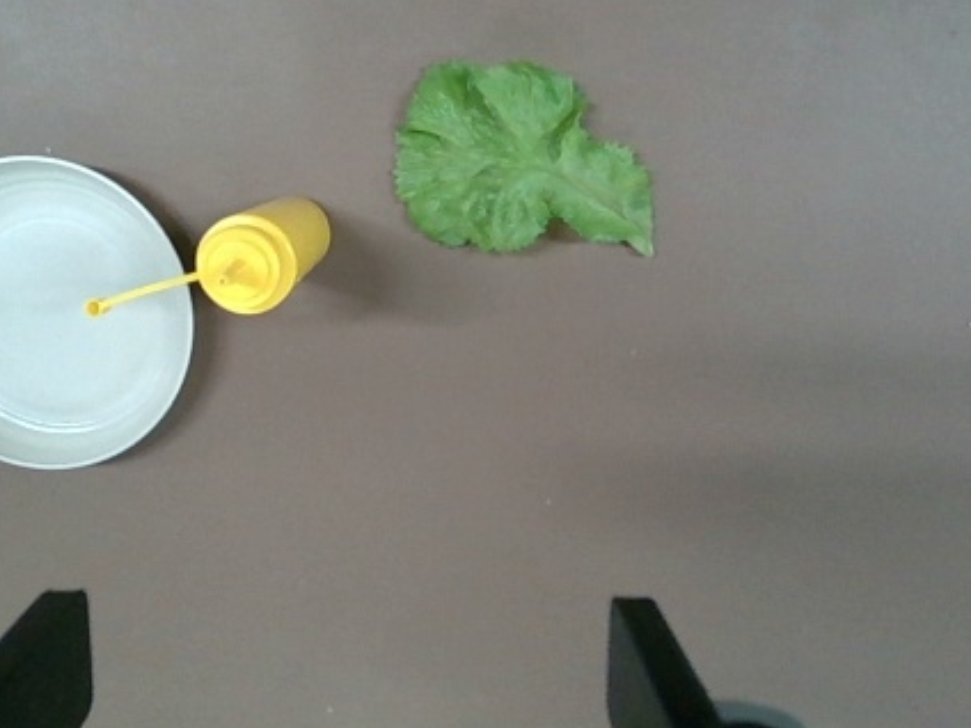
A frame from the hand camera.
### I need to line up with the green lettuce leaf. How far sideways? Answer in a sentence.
I'd say 2.5 inches right.

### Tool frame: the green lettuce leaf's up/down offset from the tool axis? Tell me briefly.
Around 3.8 inches up, I think.

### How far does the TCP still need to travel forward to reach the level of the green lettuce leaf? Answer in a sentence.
The green lettuce leaf is 14.8 inches ahead.

